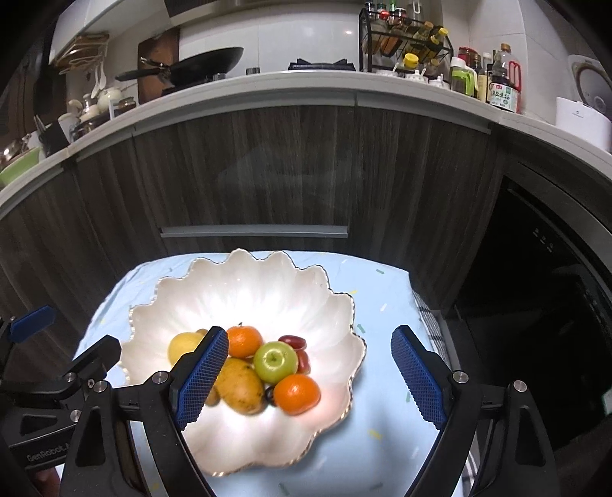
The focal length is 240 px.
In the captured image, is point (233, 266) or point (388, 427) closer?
point (388, 427)

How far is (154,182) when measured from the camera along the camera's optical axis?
21.17 inches

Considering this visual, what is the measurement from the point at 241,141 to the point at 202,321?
40.3 cm

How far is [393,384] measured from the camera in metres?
0.236

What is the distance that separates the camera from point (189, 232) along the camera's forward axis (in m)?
0.638

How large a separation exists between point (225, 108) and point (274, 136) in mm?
137

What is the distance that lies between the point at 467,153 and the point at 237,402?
2.179 ft

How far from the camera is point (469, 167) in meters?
0.460

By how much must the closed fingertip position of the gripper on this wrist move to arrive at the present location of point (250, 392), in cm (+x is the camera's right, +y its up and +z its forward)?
(-5.9, -9.0, 7.3)

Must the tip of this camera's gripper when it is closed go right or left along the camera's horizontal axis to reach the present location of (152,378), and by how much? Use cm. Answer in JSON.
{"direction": "left", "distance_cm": 5.9}

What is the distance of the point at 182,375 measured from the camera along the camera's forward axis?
0.071 metres

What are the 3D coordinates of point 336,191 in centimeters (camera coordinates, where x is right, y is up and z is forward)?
(6.6, 17.4, 54.6)

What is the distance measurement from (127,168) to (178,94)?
0.291 metres

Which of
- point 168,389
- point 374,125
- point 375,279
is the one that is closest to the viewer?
point 168,389

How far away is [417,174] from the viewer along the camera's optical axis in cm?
49.6

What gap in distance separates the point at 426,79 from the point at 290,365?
864mm

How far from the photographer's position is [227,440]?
0.181 m

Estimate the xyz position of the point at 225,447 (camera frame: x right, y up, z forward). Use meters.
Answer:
(-0.083, -0.182, 0.170)

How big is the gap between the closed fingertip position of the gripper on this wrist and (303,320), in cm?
17.5

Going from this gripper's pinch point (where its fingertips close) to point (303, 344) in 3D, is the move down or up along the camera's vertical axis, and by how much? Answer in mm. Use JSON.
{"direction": "down", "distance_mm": 60}

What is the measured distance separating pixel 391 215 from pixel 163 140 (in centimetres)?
63.0

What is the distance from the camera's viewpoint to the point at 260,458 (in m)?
0.145

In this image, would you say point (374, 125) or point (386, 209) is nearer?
point (374, 125)

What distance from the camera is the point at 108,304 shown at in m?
0.312

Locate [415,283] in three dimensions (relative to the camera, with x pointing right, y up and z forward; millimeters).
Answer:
(350, -65, 721)

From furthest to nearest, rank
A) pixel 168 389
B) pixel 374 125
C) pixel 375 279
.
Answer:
pixel 374 125
pixel 375 279
pixel 168 389
